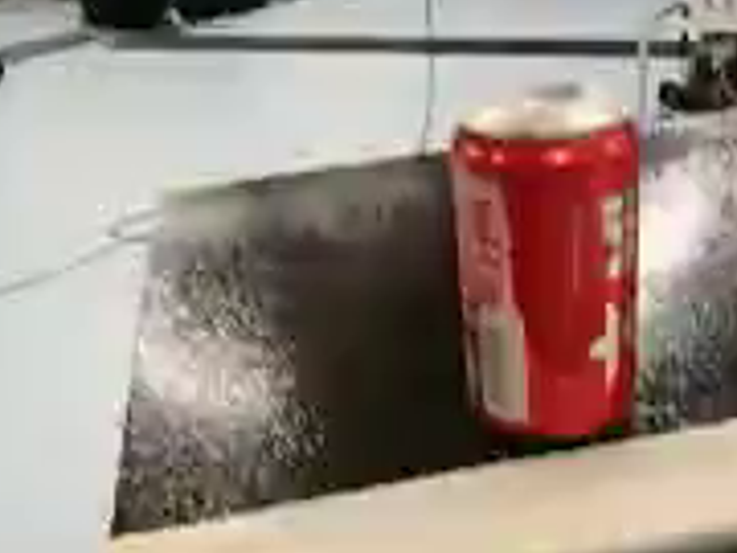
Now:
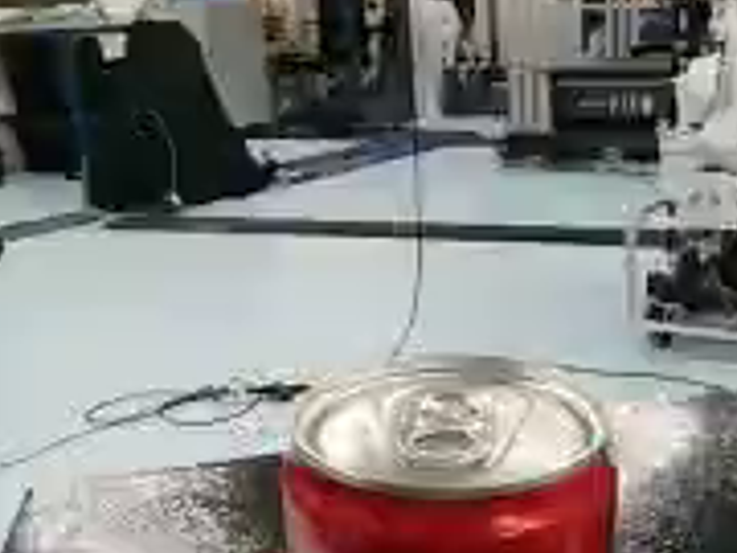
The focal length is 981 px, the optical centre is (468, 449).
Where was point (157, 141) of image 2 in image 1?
out of view
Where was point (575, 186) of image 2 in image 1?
out of view
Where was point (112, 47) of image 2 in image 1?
out of view
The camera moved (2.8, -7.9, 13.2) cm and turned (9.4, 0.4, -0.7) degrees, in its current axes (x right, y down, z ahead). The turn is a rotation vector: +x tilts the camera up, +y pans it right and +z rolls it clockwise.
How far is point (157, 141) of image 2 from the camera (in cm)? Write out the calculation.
Match in image 1: out of view, so can't triangulate
Estimated depth ≈ 533.8 cm
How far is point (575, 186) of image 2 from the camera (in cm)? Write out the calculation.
Match in image 1: out of view, so can't triangulate
Estimated depth ≈ 555.9 cm
